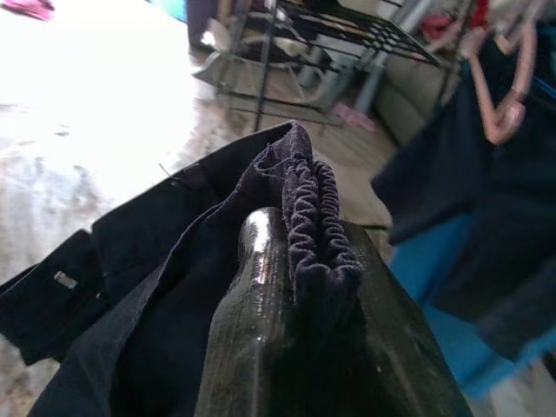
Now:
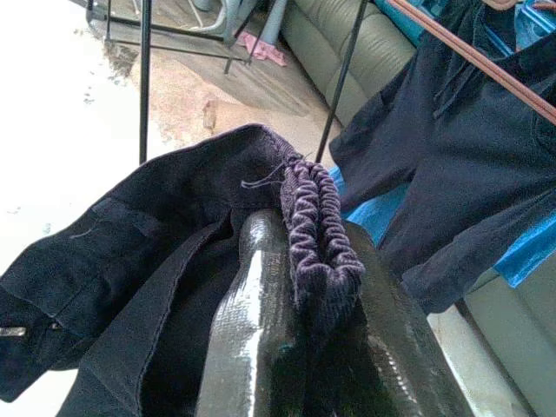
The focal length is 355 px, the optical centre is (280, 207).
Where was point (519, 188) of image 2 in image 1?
out of view
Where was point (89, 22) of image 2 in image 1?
[216, 96]
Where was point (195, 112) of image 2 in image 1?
hidden
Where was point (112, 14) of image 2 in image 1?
[234, 90]
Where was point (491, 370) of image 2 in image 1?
out of view
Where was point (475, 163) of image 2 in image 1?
[538, 197]
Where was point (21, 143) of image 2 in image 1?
[157, 180]
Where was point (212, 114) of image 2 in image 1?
hidden
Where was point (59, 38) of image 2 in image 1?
[194, 107]
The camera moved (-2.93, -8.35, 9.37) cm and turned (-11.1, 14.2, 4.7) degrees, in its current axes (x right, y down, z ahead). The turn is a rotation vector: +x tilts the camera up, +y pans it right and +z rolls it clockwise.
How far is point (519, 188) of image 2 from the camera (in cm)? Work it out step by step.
In image 1: out of view, so can't triangulate
Depth by eye ≈ 43.5 cm
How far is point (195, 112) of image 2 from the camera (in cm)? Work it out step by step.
In image 1: hidden, so can't triangulate
Depth by eye ≈ 109.2 cm
